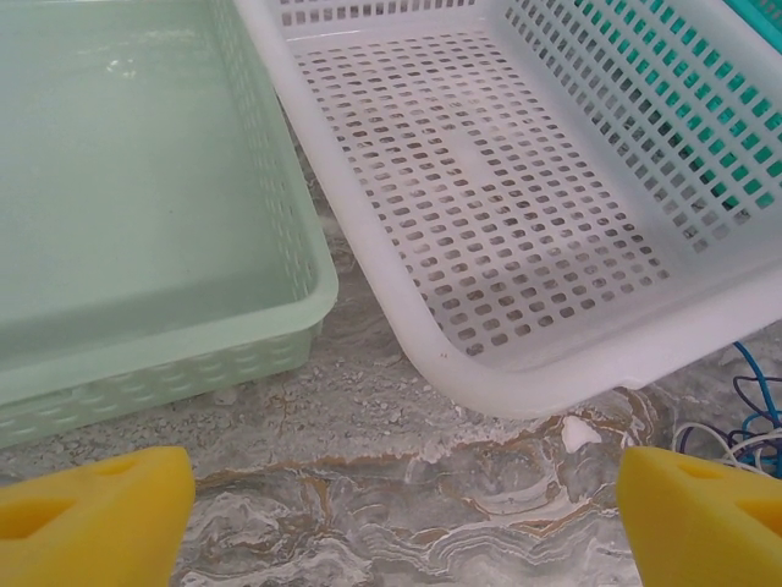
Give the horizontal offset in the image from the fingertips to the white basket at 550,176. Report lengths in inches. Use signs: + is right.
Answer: 3.9
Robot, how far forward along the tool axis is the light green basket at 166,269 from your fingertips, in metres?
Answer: 0.162
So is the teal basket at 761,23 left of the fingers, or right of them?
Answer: right
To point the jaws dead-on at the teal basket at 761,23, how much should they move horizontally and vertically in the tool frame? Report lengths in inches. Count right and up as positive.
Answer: 8.1, 3.7
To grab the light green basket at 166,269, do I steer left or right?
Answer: left
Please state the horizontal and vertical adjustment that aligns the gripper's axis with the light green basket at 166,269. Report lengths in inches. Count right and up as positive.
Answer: -4.9, -1.0
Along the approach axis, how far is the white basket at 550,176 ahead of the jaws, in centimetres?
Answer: 26.1
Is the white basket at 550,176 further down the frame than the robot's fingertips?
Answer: no
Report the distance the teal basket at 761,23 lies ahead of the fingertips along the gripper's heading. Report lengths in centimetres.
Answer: 24.9
